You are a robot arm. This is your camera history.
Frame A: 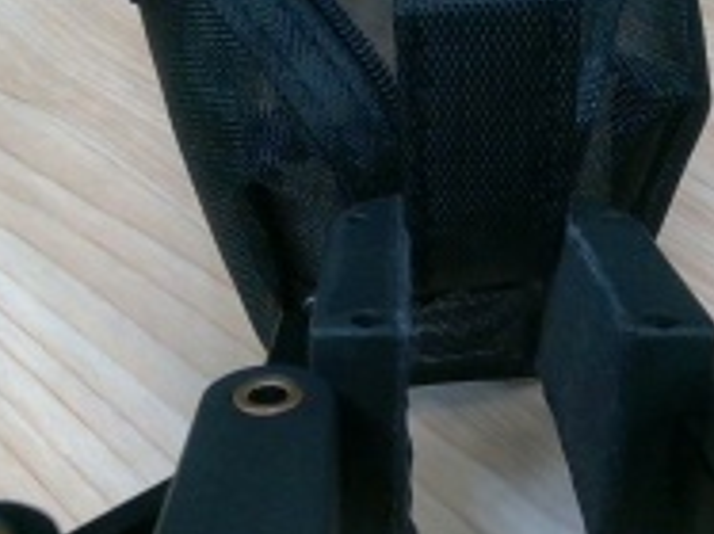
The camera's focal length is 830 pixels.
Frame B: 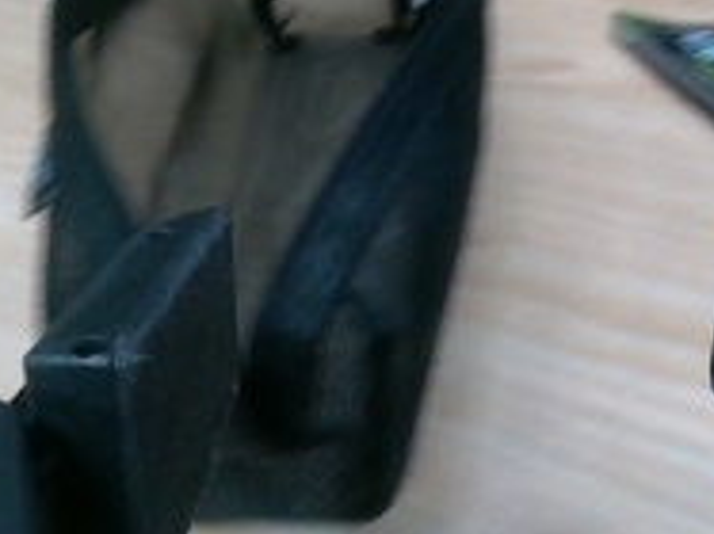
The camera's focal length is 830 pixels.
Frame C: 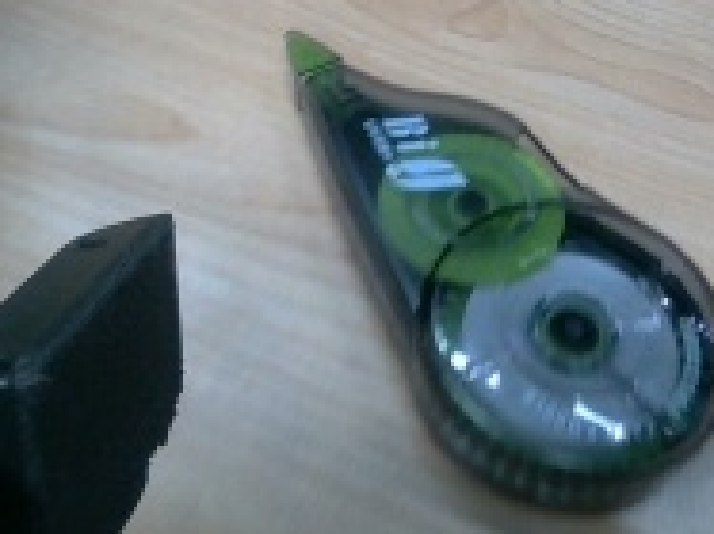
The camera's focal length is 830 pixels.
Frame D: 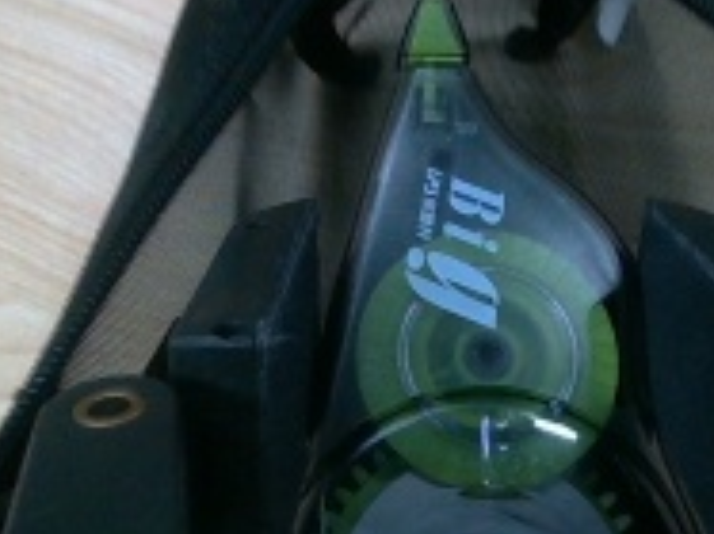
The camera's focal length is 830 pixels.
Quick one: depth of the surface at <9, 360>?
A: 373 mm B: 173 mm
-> B
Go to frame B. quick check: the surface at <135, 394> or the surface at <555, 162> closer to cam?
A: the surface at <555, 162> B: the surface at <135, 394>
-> B
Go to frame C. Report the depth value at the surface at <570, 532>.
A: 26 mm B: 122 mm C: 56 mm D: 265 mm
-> B
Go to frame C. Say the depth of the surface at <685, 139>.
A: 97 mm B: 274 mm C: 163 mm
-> C
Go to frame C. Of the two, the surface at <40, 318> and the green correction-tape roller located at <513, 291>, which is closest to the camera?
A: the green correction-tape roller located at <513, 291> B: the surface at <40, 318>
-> B
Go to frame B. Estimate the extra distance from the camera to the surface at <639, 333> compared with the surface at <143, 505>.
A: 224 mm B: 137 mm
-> B
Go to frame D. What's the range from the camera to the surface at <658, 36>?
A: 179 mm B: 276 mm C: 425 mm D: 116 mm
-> A
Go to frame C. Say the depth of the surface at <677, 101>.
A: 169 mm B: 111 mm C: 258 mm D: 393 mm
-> A
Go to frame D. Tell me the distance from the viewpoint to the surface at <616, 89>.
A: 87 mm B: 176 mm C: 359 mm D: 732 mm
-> B
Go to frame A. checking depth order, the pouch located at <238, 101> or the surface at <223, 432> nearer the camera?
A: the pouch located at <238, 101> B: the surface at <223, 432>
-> B
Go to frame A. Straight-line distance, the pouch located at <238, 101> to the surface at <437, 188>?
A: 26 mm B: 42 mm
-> A
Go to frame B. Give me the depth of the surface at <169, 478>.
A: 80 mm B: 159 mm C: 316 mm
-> A
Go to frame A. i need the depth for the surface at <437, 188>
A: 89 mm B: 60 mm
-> A
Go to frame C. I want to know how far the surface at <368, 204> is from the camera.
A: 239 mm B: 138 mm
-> B
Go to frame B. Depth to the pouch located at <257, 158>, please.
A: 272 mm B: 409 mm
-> A
